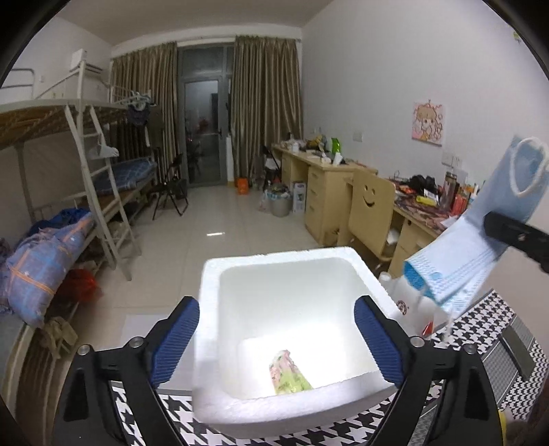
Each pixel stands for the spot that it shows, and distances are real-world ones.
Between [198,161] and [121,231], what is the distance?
214.0cm

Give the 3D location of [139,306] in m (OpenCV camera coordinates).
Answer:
(-0.948, 0.471, 1.186)

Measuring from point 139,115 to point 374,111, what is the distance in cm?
255.2

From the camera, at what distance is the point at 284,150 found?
99.13 inches

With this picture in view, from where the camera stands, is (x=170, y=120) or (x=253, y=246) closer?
(x=253, y=246)

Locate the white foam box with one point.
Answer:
[209, 347]

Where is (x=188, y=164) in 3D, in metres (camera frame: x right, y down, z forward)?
(-1.514, -1.287, 3.279)

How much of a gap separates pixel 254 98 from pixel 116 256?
2.992 m

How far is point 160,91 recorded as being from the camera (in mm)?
2339

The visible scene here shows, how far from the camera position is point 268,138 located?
10.573ft

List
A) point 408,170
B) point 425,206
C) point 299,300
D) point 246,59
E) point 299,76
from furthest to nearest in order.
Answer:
point 299,76
point 246,59
point 408,170
point 425,206
point 299,300

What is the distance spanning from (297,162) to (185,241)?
4.914 ft

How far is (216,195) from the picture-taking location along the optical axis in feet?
10.259

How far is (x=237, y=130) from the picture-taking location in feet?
9.982

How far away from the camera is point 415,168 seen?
4.155 ft

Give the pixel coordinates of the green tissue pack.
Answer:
(289, 376)

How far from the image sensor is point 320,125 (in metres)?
2.605

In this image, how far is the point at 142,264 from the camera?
5.216ft

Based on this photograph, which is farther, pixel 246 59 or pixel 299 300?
pixel 246 59
